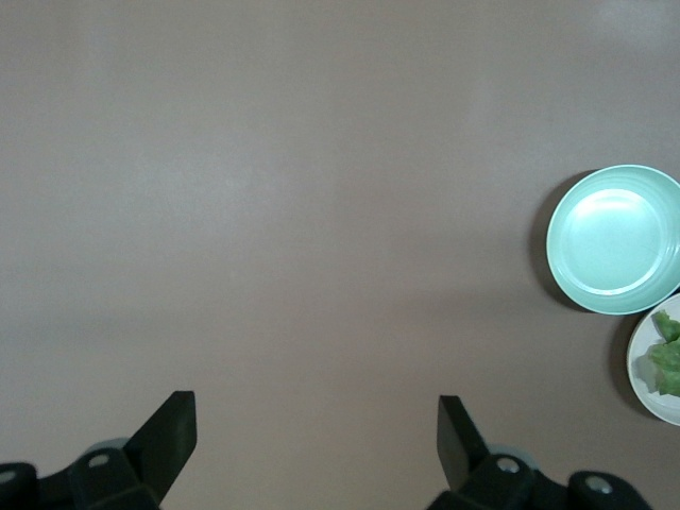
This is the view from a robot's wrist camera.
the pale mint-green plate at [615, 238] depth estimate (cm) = 55.6
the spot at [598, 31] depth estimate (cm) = 53.2
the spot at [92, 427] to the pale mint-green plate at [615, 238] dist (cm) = 79.7
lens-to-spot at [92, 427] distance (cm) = 60.8
